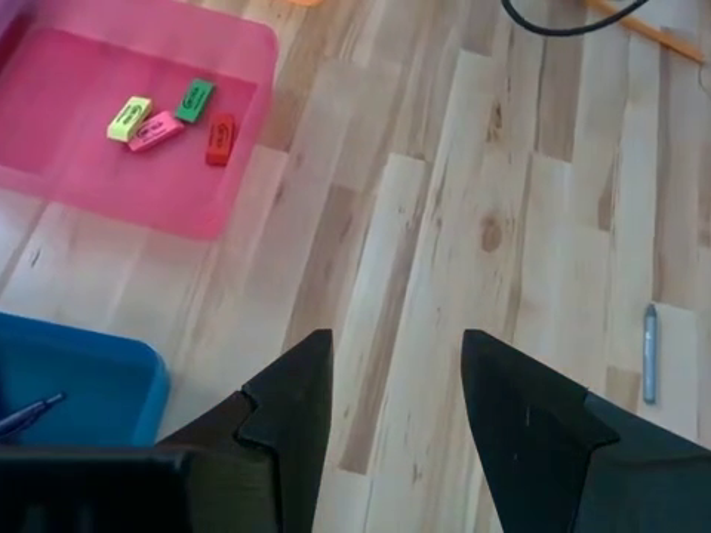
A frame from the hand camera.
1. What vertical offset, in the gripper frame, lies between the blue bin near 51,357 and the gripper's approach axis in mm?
down 129 millimeters
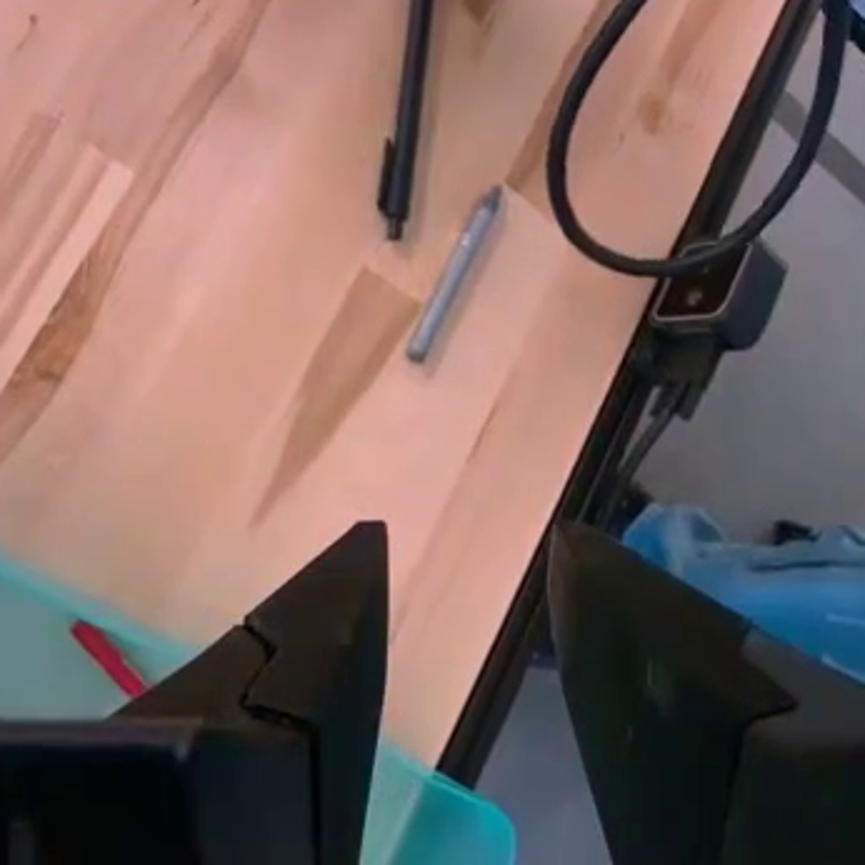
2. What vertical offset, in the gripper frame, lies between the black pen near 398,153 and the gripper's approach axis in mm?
up 46 millimeters
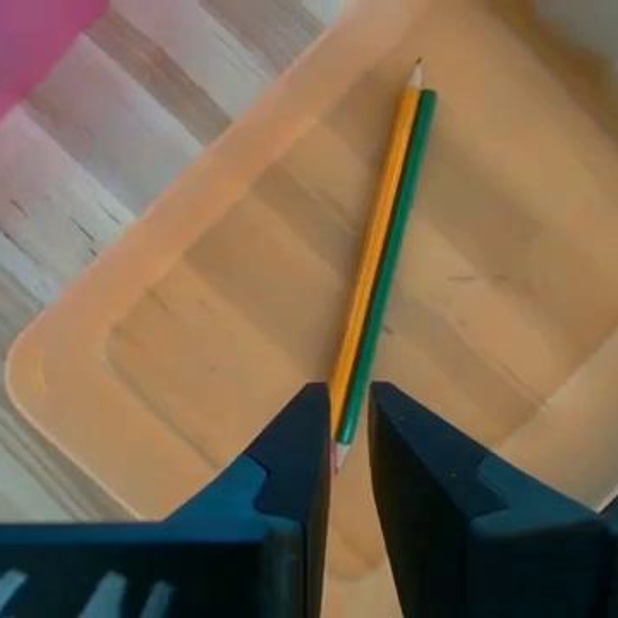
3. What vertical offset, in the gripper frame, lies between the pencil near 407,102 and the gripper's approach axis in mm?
up 56 millimeters
